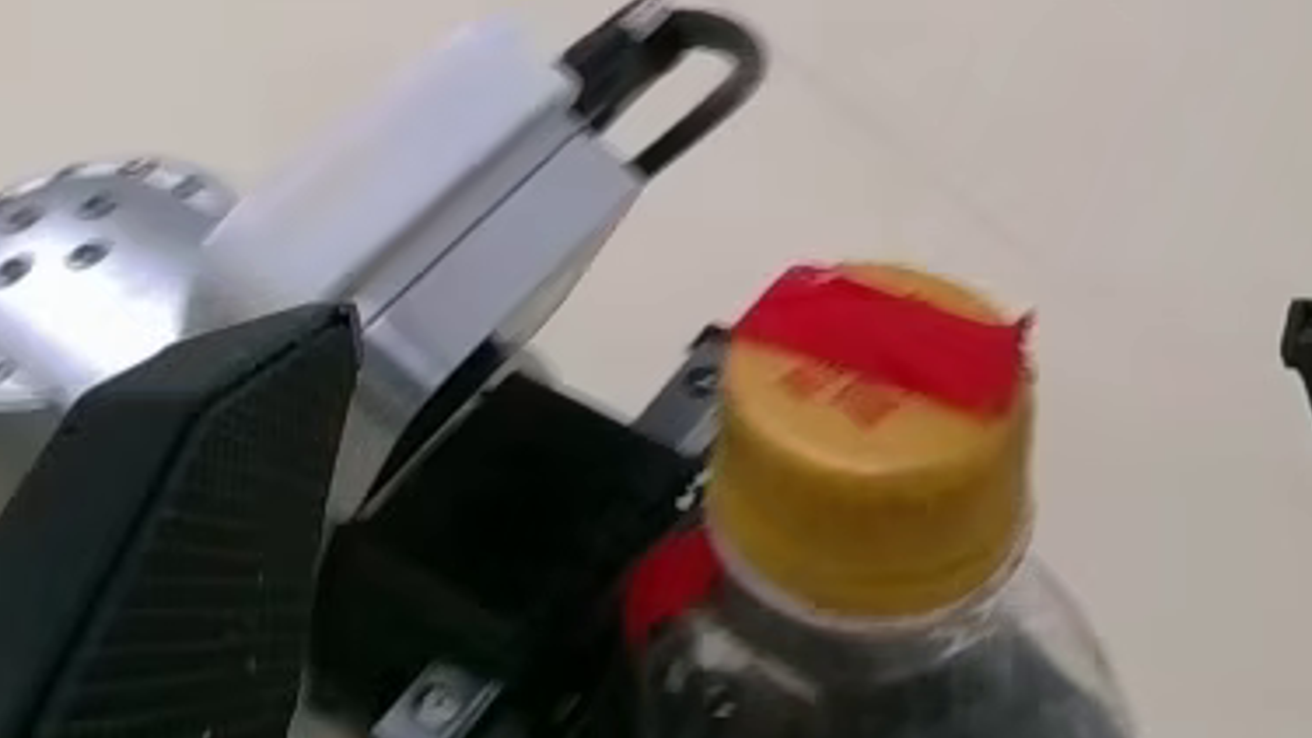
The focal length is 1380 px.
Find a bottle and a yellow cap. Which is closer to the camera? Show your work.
Bottle: at (886, 725), depth ≈ 13.4 cm
Yellow cap: at (862, 494), depth ≈ 11.3 cm
Compare the depths: 11.3 < 13.4
Closer: yellow cap
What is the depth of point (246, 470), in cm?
8.0
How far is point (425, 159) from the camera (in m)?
0.14
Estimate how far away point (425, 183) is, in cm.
13.8
